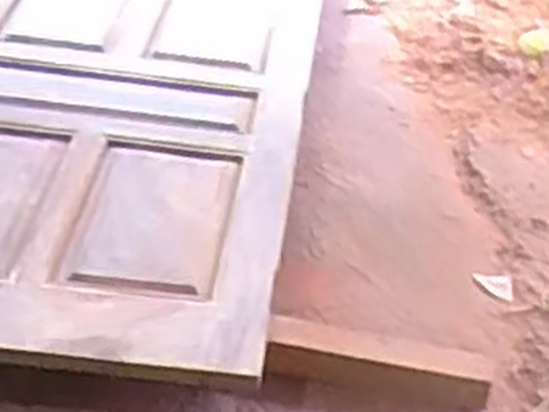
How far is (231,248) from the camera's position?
1820 mm

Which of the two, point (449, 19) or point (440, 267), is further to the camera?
point (449, 19)

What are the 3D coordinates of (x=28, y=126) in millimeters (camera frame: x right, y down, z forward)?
(-512, -166, 2158)

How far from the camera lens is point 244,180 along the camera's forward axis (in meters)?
2.021

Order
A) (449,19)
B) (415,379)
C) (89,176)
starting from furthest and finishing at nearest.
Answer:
(449,19)
(89,176)
(415,379)

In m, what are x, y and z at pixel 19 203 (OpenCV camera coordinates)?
(-0.475, -0.004, 1.920)

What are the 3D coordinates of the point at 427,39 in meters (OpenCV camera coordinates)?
(0.395, -0.430, 2.608)

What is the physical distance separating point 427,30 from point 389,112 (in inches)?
21.75

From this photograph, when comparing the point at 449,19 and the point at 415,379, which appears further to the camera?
the point at 449,19

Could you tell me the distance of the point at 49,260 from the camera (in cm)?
175.5

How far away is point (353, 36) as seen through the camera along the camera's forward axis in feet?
9.024

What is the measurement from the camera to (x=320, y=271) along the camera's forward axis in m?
2.007

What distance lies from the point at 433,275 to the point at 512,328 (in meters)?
0.199

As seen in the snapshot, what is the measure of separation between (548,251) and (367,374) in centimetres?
51.5

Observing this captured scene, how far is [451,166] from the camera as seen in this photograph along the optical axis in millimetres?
2153

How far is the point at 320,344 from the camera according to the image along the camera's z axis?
1688 millimetres

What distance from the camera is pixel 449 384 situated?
1.666m

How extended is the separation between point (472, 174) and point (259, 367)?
2.547ft

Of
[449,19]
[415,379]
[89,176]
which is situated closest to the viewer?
[415,379]

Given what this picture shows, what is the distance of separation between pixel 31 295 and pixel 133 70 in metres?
0.823

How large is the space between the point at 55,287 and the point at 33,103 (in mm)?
572

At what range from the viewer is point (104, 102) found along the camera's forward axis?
2.232 metres
